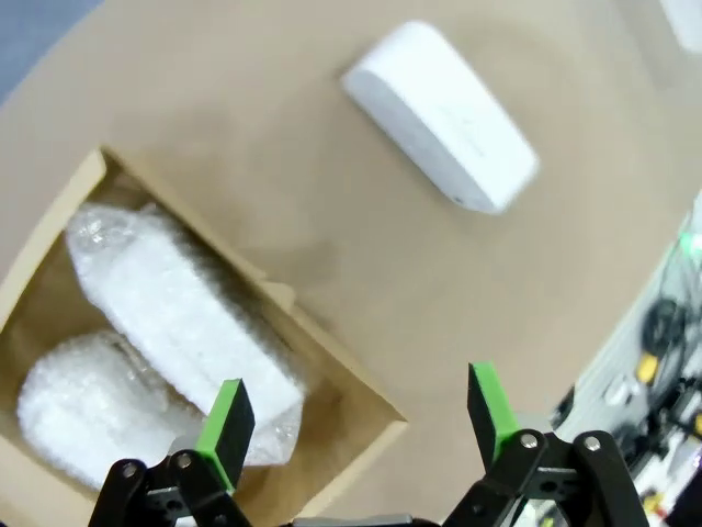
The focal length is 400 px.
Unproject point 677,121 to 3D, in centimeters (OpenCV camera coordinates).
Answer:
(45.5, -21.0, 40.0)

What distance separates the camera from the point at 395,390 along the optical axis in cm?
34.2

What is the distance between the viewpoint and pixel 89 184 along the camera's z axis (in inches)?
5.94

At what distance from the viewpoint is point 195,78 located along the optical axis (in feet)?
0.76

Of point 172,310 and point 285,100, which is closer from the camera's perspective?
point 172,310

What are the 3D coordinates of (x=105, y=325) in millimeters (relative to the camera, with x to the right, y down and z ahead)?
(-180, 40, 248)

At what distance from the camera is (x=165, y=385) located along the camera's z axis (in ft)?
0.83

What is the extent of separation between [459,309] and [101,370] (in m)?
0.28

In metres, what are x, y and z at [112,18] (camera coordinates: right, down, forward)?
(-0.168, -0.175, 0.200)

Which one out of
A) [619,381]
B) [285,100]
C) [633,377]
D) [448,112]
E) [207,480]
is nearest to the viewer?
[207,480]

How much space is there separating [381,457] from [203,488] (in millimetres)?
308

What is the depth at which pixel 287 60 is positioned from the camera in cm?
24.8

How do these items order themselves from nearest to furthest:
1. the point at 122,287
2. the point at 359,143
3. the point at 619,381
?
1. the point at 122,287
2. the point at 359,143
3. the point at 619,381

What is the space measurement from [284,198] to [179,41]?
0.447 ft

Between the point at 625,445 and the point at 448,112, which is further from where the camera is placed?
the point at 625,445

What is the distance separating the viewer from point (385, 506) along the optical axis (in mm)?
378

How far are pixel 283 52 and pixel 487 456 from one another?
0.27 metres

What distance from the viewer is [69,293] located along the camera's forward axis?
23.4cm

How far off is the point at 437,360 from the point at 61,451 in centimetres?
30.7

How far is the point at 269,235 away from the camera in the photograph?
27.6 cm

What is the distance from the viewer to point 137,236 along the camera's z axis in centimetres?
17.5

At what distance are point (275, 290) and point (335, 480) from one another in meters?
0.13

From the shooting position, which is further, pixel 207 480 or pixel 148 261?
pixel 148 261
